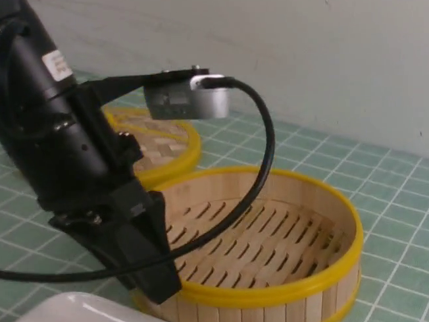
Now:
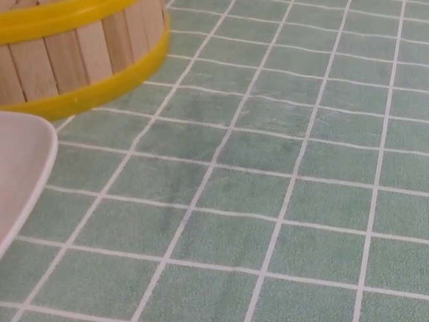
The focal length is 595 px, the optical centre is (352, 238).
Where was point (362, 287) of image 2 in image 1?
out of view
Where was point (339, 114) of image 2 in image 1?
out of view
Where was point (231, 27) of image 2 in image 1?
[402, 276]
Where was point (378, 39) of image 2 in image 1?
out of view
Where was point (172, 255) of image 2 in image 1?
out of view
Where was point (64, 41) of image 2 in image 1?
[297, 305]
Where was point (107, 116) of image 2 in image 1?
out of view
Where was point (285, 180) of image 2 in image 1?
out of view
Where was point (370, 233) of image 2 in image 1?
out of view
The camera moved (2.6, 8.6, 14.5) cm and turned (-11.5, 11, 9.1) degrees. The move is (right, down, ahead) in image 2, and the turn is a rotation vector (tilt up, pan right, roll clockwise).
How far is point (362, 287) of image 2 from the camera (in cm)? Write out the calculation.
Same point in image 1: out of view, so can't triangulate
Depth ≈ 29.1 cm
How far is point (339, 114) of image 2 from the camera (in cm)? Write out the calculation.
Same point in image 1: out of view, so can't triangulate
Depth ≈ 40.6 cm
